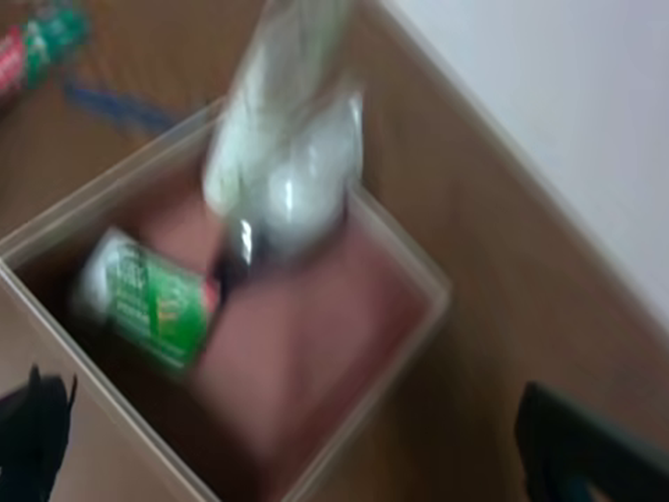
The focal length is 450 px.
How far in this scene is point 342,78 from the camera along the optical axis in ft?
1.514

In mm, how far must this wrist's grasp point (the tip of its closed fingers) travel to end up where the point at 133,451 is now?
240

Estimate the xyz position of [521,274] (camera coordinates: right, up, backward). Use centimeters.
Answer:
(18.3, -2.3, -46.4)

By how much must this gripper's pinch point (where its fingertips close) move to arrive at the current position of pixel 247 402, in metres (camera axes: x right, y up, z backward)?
(-0.053, -0.073, -0.223)

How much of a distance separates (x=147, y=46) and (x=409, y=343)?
0.345 meters

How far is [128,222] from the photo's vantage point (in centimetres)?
32.7

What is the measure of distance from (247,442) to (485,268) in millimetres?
273

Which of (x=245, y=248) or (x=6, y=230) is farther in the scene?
(x=6, y=230)

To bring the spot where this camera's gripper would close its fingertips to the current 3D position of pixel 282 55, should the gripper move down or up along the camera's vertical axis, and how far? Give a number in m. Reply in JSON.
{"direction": "up", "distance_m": 0.135}

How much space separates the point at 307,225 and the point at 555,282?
0.336 meters

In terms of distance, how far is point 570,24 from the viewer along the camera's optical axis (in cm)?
41.1

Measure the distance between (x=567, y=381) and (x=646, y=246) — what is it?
163 mm

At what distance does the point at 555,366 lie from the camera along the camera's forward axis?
44.1cm

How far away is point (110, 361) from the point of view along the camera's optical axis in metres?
0.291

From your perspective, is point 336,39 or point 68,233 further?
point 336,39

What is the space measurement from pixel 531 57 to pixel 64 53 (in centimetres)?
42.3

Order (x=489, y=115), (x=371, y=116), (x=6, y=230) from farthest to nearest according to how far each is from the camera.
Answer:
(x=489, y=115)
(x=371, y=116)
(x=6, y=230)

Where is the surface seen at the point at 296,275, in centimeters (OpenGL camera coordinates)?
(-3.2, -2.0, -36.6)

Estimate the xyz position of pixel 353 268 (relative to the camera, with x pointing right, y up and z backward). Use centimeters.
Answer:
(1.5, -1.5, -39.0)

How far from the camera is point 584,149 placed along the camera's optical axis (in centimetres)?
46.7

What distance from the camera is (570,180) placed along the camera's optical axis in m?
0.496

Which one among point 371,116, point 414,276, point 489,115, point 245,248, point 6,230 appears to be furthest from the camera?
point 489,115

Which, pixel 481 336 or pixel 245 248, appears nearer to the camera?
pixel 245 248

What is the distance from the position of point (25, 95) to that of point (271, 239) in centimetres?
24.7

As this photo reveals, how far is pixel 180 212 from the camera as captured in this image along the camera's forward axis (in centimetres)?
34.5

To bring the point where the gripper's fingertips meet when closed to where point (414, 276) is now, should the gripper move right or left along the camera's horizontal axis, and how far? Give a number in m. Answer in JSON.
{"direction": "right", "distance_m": 0.079}

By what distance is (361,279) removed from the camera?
39.0 centimetres
